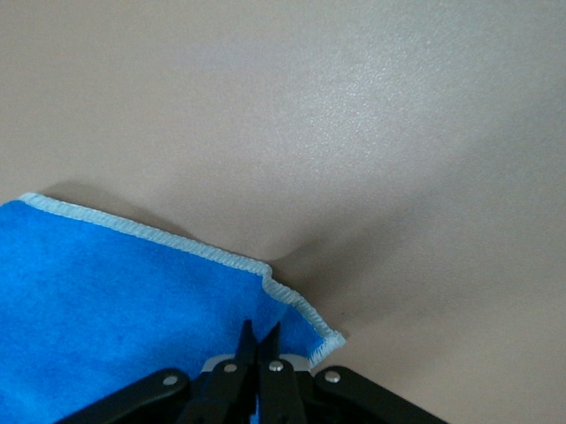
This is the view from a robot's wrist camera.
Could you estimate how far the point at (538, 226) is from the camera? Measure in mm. 148
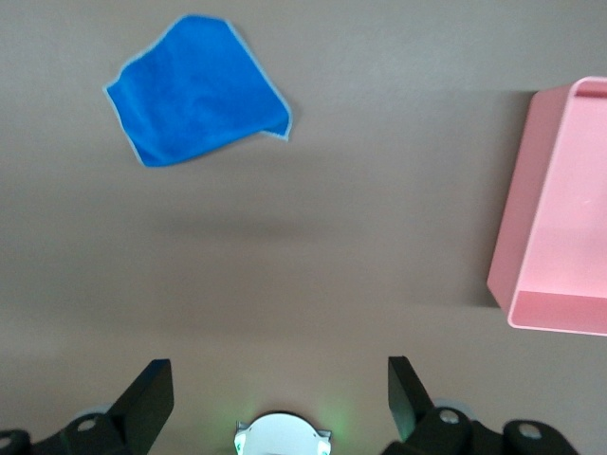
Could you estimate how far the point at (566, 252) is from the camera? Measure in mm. 562
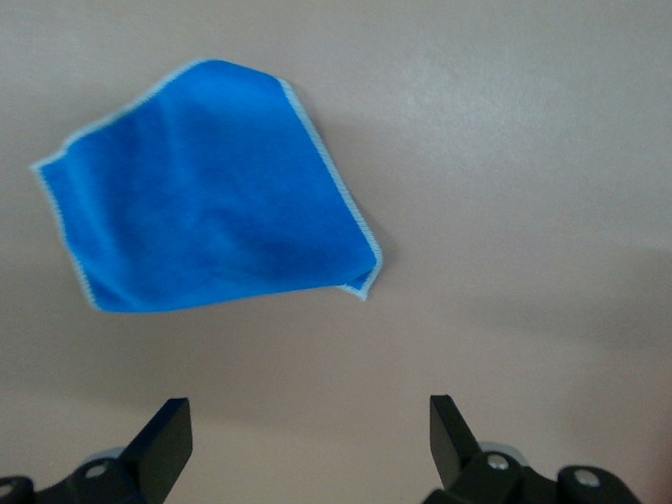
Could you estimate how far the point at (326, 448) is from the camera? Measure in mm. 389
